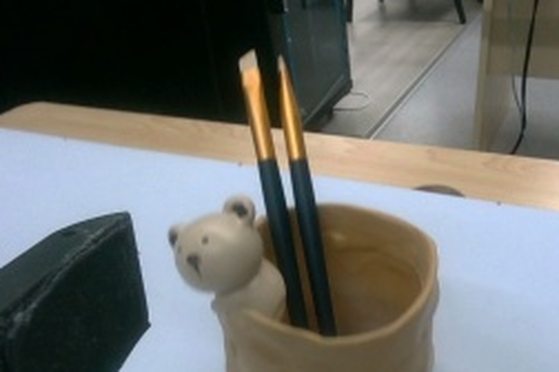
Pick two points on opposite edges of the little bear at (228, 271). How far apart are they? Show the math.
True span ≈ 3.1 cm
Edge pixels: (207, 215), (243, 309)
Span in pixels = √((243 − 207)² + (309 − 215)²) = 101 px
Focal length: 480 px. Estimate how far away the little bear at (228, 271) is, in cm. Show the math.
Depth = focal length × true span / span in pixels = 480 × 3.1 / 101 = 14.7 cm
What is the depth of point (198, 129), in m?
0.496
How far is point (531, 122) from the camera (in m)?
1.919
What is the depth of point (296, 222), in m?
0.188
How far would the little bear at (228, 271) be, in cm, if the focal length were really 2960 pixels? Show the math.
Depth = focal length × true span / span in pixels = 2960 × 3.1 / 101 = 90.9 cm
